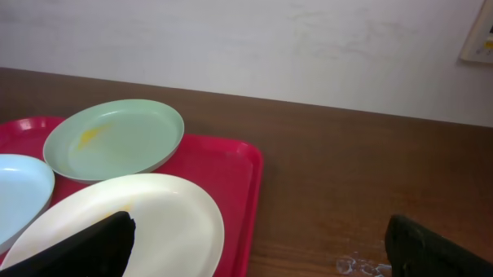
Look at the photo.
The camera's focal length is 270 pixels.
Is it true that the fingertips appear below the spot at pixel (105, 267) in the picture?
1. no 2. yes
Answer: 1
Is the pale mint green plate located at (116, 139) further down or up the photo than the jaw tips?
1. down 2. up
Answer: 2
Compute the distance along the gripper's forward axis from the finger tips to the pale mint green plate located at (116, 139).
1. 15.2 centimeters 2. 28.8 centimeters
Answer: 2
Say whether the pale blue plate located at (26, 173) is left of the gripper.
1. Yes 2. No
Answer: 1
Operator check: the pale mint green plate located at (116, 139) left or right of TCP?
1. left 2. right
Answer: 1
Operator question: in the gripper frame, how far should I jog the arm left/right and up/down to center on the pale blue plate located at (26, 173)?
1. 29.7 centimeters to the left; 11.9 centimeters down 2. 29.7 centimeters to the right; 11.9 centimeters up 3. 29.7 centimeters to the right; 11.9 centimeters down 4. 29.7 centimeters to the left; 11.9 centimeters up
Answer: 1
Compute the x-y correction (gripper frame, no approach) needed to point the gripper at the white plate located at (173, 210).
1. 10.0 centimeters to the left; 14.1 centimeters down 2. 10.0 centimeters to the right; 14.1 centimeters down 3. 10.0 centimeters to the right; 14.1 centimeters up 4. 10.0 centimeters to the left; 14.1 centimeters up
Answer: 1
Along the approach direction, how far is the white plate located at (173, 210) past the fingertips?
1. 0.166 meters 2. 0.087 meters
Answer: 1
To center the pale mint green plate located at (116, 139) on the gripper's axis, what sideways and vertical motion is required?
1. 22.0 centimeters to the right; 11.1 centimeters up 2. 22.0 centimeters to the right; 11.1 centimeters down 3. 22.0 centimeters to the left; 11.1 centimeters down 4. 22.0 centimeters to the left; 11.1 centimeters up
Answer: 3
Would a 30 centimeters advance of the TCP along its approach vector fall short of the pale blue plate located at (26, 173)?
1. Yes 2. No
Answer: 2
